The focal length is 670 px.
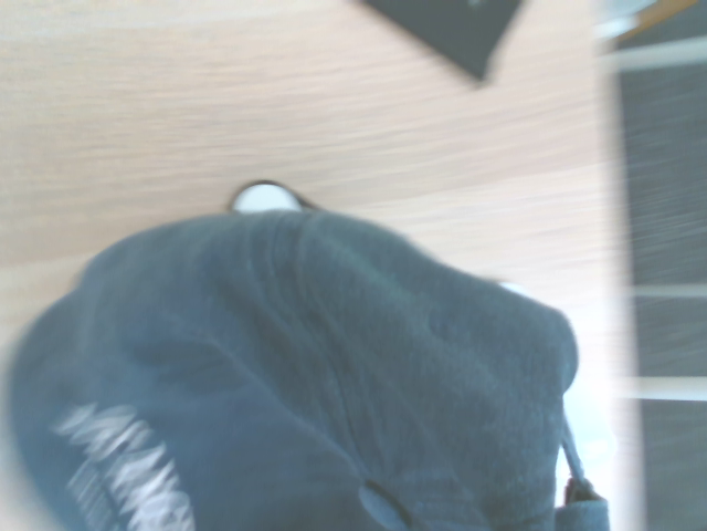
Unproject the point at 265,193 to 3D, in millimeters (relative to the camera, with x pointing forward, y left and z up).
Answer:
(329, 44, 33)

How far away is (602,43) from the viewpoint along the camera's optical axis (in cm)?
36.1

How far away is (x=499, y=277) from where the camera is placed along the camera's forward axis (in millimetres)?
361

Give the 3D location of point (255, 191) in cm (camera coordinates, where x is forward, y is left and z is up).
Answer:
(32.9, 4.9, 3.3)

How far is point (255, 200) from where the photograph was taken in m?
0.328

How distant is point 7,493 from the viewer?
12.36 inches

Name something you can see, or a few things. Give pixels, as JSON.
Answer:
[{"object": "cap", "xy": [310, 376]}]

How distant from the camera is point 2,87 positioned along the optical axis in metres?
0.309

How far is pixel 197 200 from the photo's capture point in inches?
13.27

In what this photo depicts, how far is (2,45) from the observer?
12.10 inches

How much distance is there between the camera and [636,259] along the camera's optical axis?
125.4 centimetres
